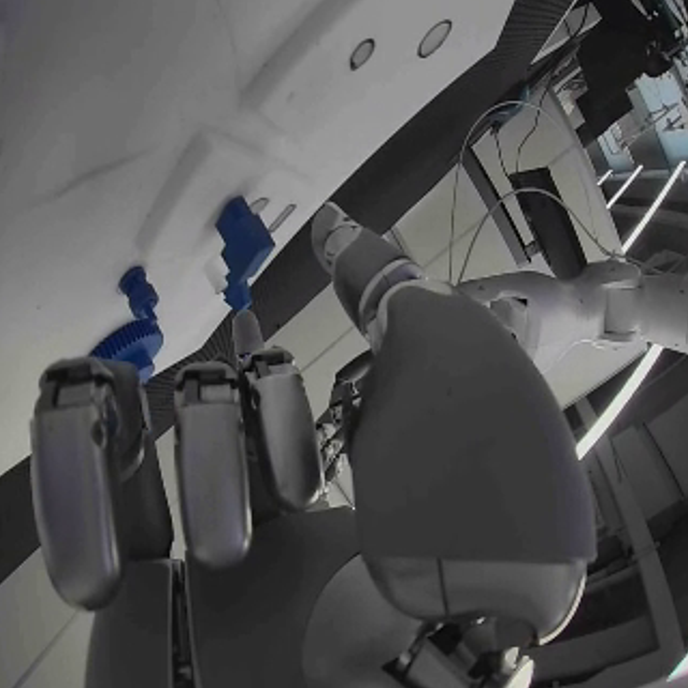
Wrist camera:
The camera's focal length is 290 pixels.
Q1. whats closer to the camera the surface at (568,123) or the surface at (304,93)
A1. surface at (304,93)

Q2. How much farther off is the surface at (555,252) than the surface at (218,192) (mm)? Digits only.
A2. 483

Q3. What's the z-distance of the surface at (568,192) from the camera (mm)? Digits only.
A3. 1010

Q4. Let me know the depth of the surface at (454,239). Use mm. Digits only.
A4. 1308

